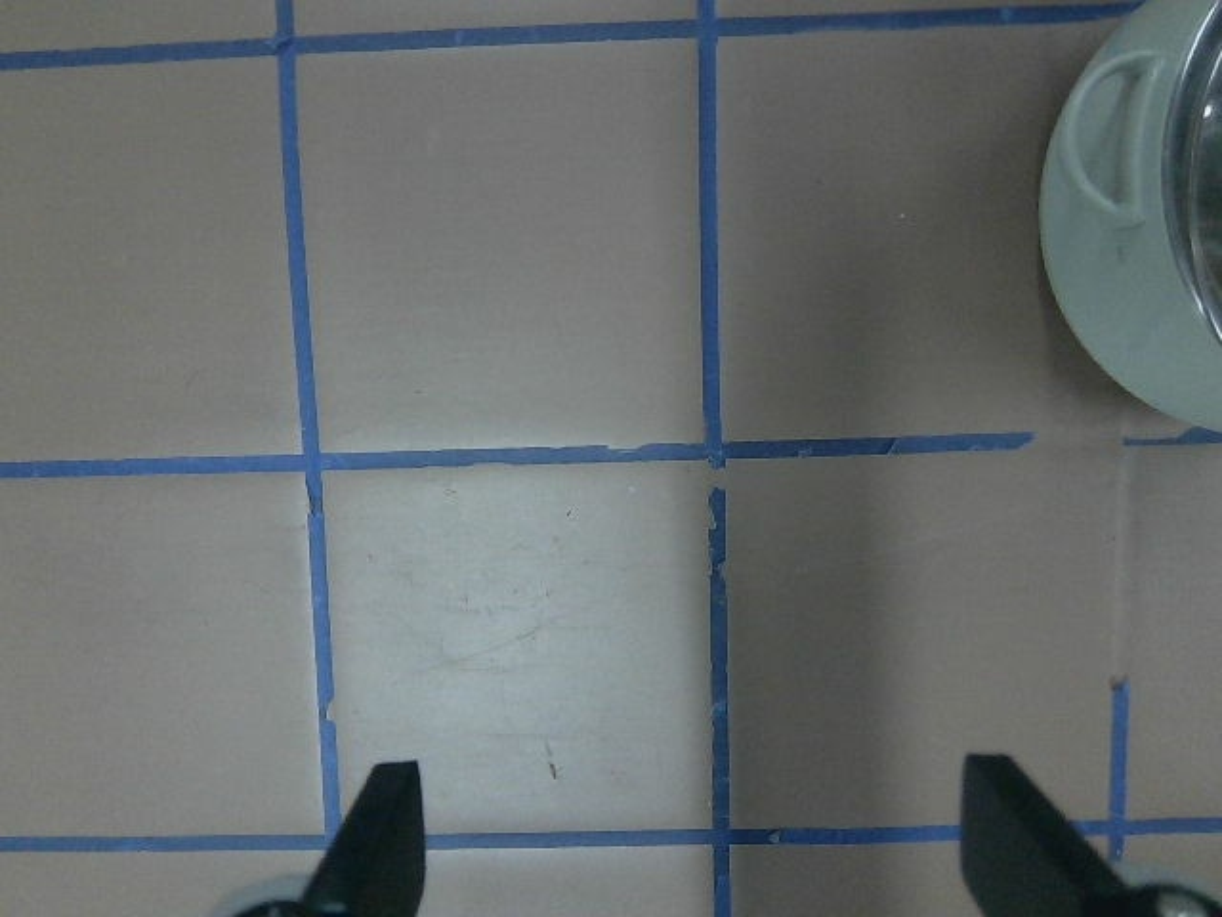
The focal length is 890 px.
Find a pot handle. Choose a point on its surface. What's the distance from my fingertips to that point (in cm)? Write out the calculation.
Where the fingertips would meet: at (684, 779), depth ≈ 16.0 cm
Pot handle: at (1121, 209), depth ≈ 38.5 cm
Ahead = object depth - fingertip depth = 38.5 - 16.0 = 22.5 cm
Right of the fingertips ≈ 20.8 cm
Down from the fingertips ≈ -16.8 cm
Distance = √(ahead² + right² + down²) = √(22.5² + 20.8² + (-16.8)²) = 34.9 cm
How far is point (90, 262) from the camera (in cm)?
52.1
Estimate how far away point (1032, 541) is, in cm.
52.5
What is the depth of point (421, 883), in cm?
14.6
